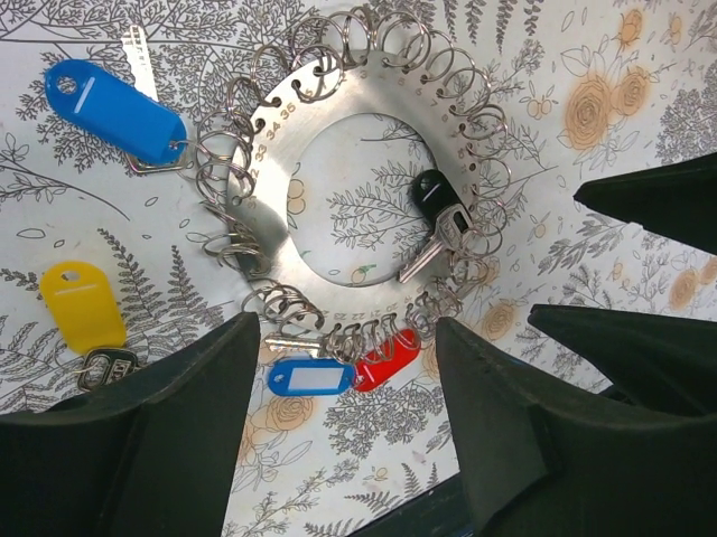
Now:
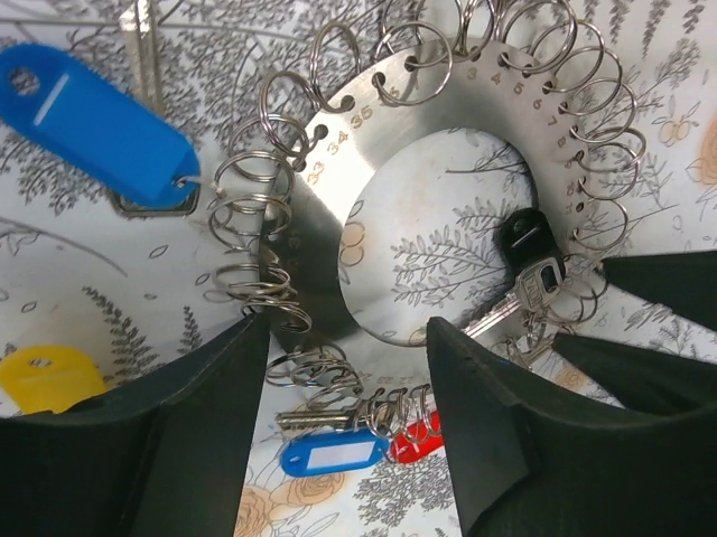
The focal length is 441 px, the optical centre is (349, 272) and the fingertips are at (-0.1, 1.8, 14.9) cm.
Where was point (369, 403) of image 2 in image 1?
[332, 336]
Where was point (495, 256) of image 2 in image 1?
[412, 208]
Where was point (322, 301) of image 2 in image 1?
[276, 245]
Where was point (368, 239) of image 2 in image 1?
[307, 193]
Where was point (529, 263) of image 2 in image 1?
[442, 210]
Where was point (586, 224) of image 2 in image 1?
[482, 181]
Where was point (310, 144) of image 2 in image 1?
[255, 130]
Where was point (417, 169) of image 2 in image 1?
[338, 139]
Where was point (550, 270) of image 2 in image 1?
[460, 215]
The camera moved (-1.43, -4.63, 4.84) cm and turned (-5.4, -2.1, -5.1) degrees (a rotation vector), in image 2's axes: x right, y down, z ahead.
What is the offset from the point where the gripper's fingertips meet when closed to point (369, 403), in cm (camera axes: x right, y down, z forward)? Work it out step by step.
Match in image 1: (332, 336)
Lens distortion: small
Corrected for the turn = (332, 336) rotated by (5.4, 2.1, 5.1) degrees = (345, 293)
Parallax in y = 293 - 403 = -110 px
Pixels from centre = 293 - 272 = 21 px
Depth = (focal length × move down - pixels from centre × move ahead) / parallax = (441 × (-4.63) - 21 × 4.84) / (-110) = (-2041.83 - 101.64) / (-110) = -2143.47 / (-110) = 19.5 cm
Right of the camera = (x - centre x) × depth / focal length = (369 - 349) × 19.5 / 441 = 0.9 cm
Down from the camera = (y - centre y) × depth / focal length = (403 - 272) × 19.5 / 441 = 5.8 cm
From the fingertips = (right, down, depth) - fingertips = (0.9, 5.8, 19.5) - (-0.1, 1.8, 14.9) = (1.0, 4.0, 4.6) cm
Would the fingertips close on that exact spot? no
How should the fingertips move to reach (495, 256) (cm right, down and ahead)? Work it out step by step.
Match in image 1: (412, 208)
Lens distortion: small
Corrected for the turn = (412, 208) rotated by (5.4, 2.1, 5.1) degrees = (437, 171)
Parallax in y = 171 - 256 = -85 px
Pixels from centre = 171 - 272 = -101 px
Depth = (focal length × move down - pixels from centre × move ahead) / parallax = (441 × (-4.63) - (-101) × 4.84) / (-85) = (-2041.83 - (-488.84)) / (-85) = -1552.99 / (-85) = 18.3 cm
Right of the camera = (x - centre x) × depth / focal length = (495 - 349) × 18.3 / 441 = 6.1 cm
Down from the camera = (y - centre y) × depth / focal length = (256 - 272) × 18.3 / 441 = -0.7 cm
From the fingertips = (right, down, depth) - fingertips = (6.1, -0.7, 18.3) - (-0.1, 1.8, 14.9) = (6.2, -2.5, 3.4) cm
Would the fingertips close on that exact spot? no
